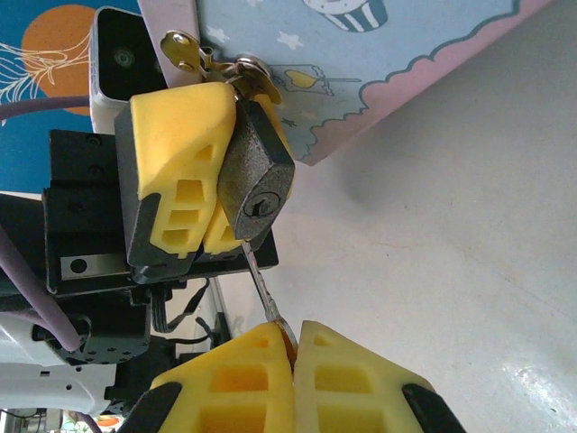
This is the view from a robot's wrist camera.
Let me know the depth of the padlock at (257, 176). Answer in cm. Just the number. 9.5
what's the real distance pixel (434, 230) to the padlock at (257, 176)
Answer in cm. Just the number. 9.4
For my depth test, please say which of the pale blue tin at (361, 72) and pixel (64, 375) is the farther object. pixel (64, 375)
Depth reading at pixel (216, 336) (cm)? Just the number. 53.0
